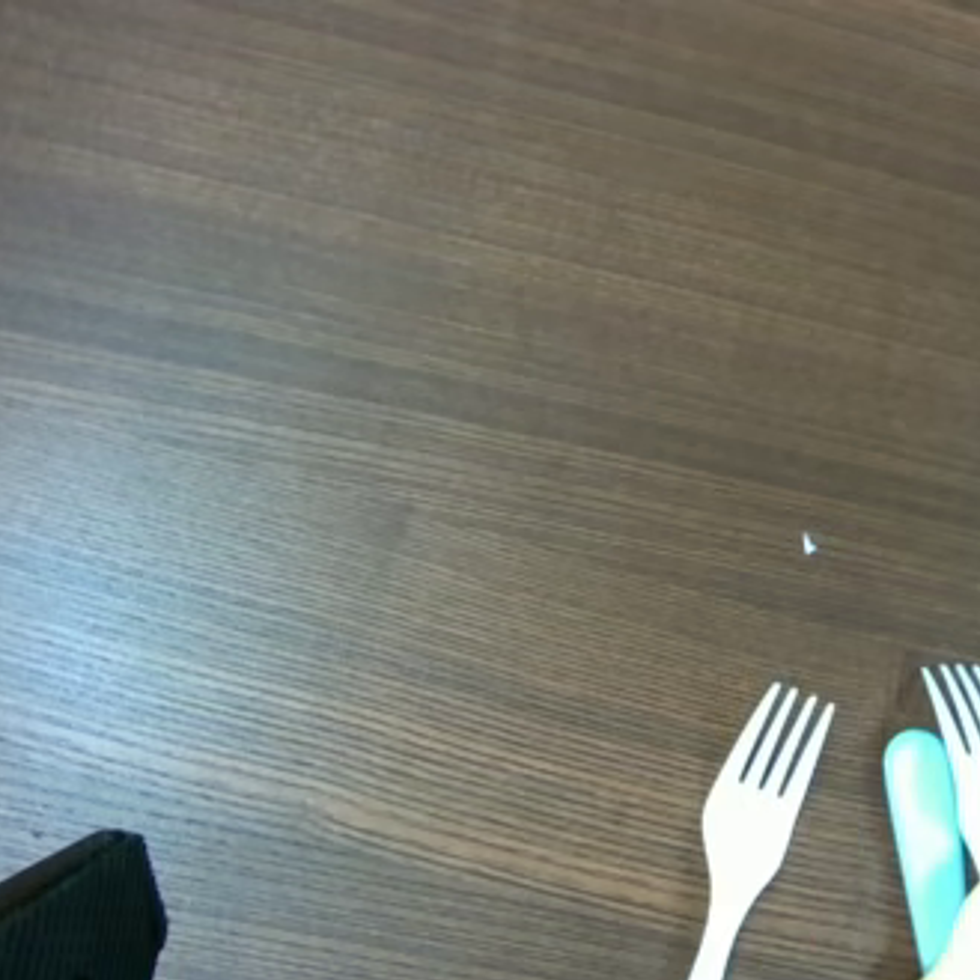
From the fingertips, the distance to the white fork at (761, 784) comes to 8.1 inches.
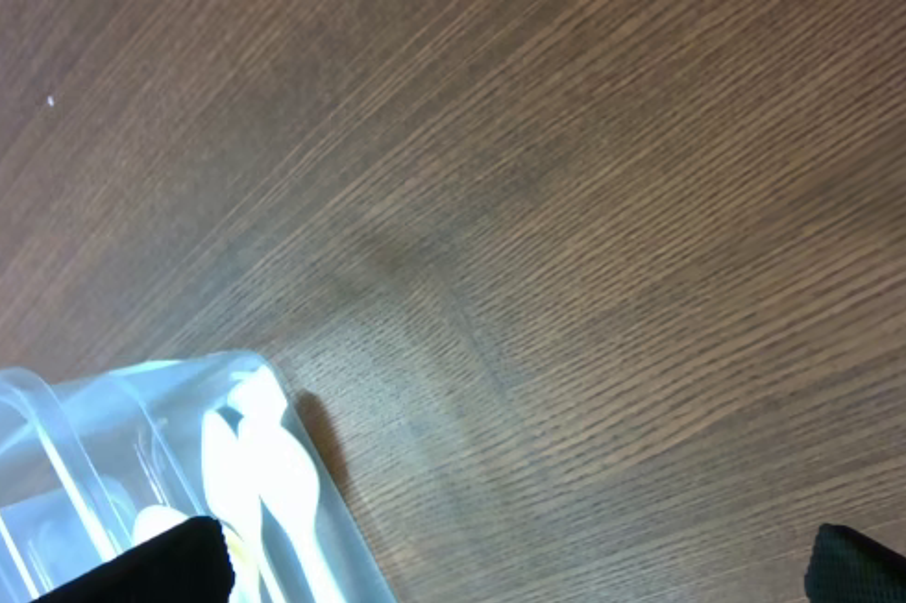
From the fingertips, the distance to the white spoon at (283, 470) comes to 7.7 inches.
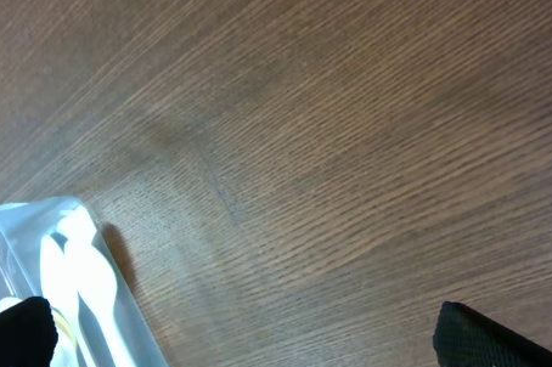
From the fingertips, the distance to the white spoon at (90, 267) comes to 7.8 inches.
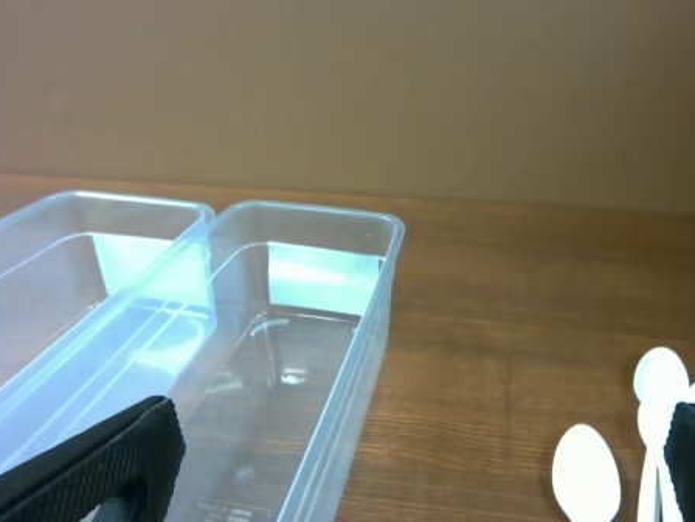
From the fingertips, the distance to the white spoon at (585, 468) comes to 9.2 inches.
